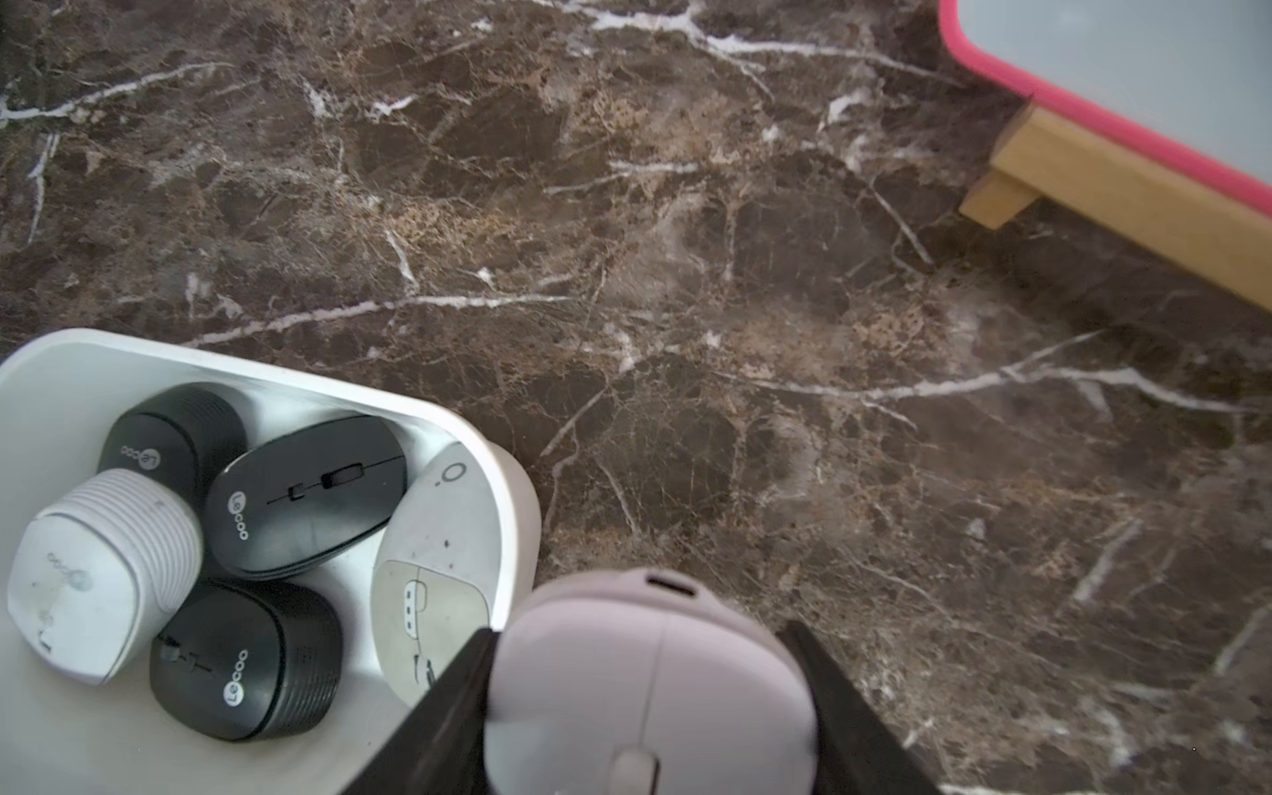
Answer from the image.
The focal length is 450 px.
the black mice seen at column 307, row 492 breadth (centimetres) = 5.6
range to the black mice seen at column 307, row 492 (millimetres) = 201
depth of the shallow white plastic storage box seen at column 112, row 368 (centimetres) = 20.2
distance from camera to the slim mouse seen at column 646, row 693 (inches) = 2.7
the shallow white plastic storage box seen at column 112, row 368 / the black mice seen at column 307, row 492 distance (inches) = 4.1
